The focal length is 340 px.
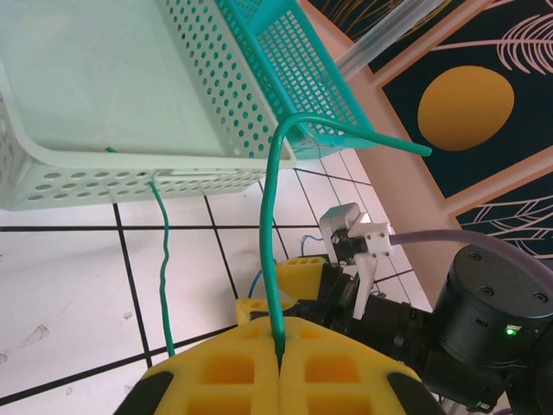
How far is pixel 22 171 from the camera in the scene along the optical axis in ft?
0.599

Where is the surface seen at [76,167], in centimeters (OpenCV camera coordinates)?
(-10.6, -2.2, 18.1)

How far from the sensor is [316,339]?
7.7cm

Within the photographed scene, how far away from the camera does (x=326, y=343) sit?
0.075m

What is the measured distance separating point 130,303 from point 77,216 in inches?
2.99

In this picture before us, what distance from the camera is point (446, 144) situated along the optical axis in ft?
2.379

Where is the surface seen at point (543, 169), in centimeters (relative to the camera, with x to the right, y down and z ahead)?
(49.3, -7.4, 61.9)

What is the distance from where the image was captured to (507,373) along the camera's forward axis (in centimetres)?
21.7

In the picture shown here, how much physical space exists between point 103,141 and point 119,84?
8.3 centimetres

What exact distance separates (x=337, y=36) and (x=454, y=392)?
75.9cm

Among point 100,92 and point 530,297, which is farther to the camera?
point 100,92

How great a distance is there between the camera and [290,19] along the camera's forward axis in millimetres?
617

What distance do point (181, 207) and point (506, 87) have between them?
680 millimetres

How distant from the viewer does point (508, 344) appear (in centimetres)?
19.6

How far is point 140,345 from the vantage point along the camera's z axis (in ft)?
0.791

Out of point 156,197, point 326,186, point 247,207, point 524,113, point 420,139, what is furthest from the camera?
point 420,139

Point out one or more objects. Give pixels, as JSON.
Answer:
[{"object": "green cable", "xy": [270, 216]}]

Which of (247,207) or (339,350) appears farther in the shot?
(247,207)
